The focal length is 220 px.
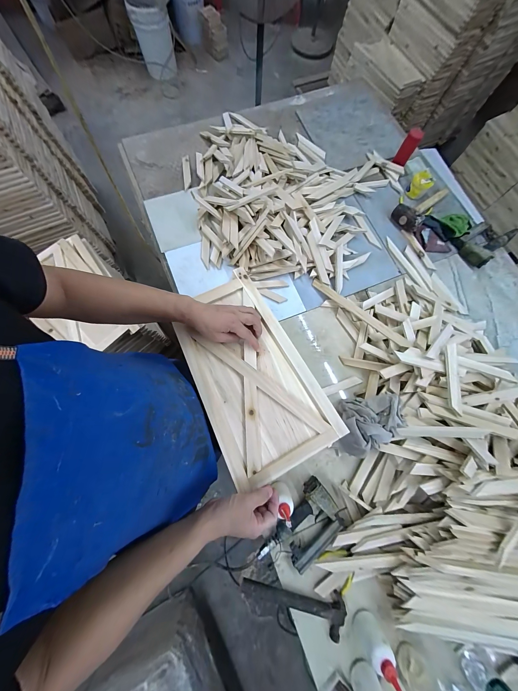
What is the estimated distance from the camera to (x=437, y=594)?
1.725 feet

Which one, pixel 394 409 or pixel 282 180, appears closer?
pixel 394 409

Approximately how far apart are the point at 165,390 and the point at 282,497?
0.421 meters

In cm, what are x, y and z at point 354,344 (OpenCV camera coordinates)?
(32.8, -0.4, 75.8)

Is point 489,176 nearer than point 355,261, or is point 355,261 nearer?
point 355,261

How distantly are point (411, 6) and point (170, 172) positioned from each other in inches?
58.07

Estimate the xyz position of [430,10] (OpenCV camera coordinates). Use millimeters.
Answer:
(823, -1612, 1060)

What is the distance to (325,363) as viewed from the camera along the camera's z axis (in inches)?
29.19

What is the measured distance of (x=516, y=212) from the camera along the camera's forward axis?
134.5 cm

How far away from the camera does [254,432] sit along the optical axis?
455 millimetres

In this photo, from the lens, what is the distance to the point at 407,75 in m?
1.262

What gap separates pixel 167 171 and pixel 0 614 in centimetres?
119.4

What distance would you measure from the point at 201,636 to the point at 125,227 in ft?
7.682

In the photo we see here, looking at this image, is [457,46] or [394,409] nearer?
[394,409]

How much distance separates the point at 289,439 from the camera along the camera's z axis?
46.7 cm

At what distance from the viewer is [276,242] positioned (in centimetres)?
74.8

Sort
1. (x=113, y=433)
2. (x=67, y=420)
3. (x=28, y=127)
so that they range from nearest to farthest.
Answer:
(x=67, y=420)
(x=113, y=433)
(x=28, y=127)

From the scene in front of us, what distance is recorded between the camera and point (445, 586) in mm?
520

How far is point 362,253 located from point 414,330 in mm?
341

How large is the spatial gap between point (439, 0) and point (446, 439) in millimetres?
1921

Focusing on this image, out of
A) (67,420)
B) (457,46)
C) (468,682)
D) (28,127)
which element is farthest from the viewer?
(457,46)

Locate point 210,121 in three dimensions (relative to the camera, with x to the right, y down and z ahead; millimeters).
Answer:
(-212, -985, 971)

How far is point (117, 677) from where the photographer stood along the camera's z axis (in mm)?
786
